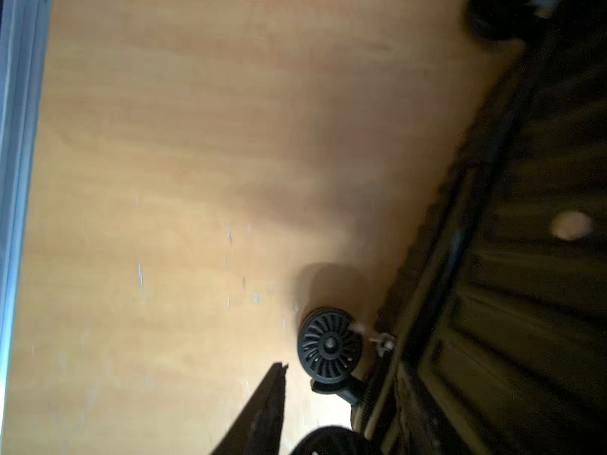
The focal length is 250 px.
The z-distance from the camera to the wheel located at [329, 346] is 22 centimeters.
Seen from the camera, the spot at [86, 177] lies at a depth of 25 centimeters.
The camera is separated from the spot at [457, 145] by 24 centimeters.
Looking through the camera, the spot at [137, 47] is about 25 centimeters away.
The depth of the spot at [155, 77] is 25 centimeters.
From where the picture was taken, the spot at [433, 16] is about 25 centimeters away.
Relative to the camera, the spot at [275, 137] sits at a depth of 25 centimeters.
